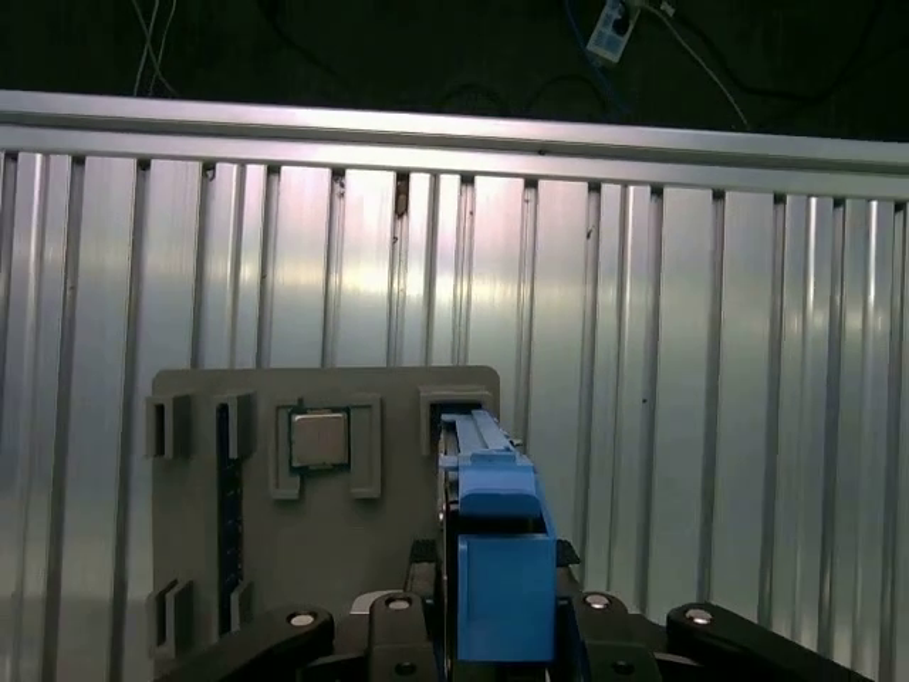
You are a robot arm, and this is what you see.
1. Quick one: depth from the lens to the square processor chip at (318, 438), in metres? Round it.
0.33 metres
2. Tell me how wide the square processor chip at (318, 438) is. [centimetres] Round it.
3 centimetres
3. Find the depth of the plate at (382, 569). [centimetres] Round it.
34 centimetres
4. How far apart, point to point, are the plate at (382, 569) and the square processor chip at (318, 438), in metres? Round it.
0.09 metres
